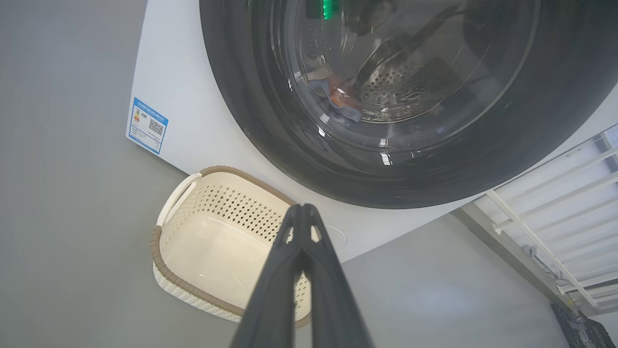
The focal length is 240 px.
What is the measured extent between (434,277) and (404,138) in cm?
71.3

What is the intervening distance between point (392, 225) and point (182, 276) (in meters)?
0.411

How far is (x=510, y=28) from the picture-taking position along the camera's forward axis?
0.248m

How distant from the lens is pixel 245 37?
28.3cm

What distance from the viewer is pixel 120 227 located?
0.383 m

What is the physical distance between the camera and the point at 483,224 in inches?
53.75

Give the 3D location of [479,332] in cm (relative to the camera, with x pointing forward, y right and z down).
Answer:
(79.4, 60.0, 57.9)

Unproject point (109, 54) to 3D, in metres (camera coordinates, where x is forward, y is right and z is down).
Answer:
(0.568, -0.507, -0.291)

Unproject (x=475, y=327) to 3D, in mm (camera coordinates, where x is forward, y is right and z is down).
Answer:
(803, 592, 564)

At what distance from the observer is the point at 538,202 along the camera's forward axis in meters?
1.301

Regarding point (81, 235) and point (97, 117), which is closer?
point (81, 235)

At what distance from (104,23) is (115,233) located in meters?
0.612

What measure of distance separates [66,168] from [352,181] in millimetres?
488

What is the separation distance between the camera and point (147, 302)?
1.135 ft

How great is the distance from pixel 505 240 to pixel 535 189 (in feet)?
1.170

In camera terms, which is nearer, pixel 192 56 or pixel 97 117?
pixel 192 56

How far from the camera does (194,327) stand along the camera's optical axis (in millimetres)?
361

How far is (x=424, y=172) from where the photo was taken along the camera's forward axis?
0.358 meters

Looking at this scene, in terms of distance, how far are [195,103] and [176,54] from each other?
0.076 meters

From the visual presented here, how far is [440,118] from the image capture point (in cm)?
34.7
